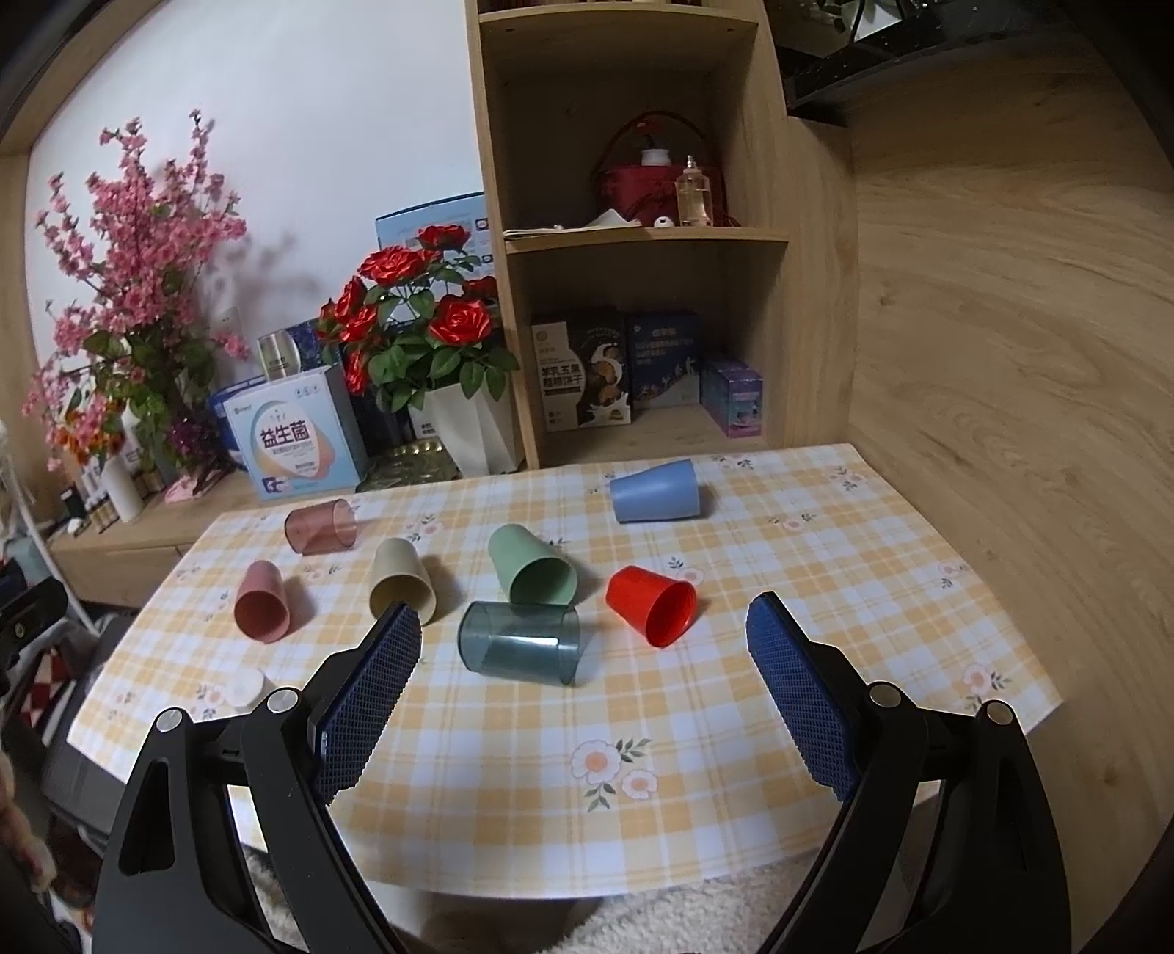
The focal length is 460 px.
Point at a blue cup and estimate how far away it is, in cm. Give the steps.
Location: (655, 490)
Edges: (612, 502), (699, 486)
Size in pixels = sqrt((699 - 612)**2 + (502 - 486)**2) = 88 px
Actual size ~ 10.8 cm
Distance = focal length * actual size / size in pixels = 460 * 10.8 / 88 = 56.5 cm
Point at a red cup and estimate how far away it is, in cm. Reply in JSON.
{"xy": [651, 604], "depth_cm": 37.1}
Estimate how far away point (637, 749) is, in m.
0.307
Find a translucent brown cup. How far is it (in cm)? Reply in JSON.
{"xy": [321, 525], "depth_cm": 55.1}
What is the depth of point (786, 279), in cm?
58.8
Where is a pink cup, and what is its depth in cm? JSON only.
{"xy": [263, 602], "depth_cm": 45.6}
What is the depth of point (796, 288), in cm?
58.0
